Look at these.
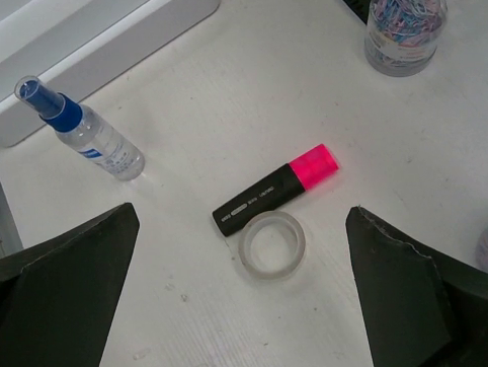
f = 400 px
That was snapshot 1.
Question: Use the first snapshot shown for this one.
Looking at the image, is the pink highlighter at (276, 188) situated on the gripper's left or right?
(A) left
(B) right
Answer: B

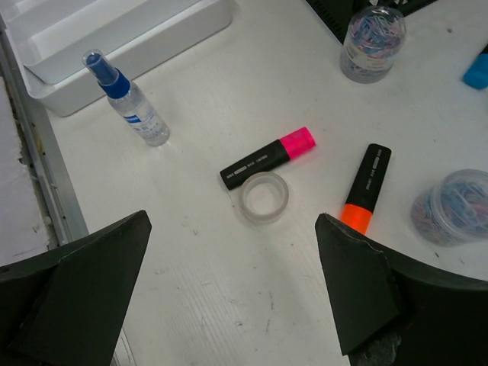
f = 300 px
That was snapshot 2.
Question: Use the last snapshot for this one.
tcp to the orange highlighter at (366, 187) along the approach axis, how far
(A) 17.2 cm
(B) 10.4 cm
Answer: B

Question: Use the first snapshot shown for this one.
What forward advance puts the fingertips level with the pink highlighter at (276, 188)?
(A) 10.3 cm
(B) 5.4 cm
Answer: A

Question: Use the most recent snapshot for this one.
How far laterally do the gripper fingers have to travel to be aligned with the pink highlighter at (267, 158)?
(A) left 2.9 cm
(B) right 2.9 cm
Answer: B

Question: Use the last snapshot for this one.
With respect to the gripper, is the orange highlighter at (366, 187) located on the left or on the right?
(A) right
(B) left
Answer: A

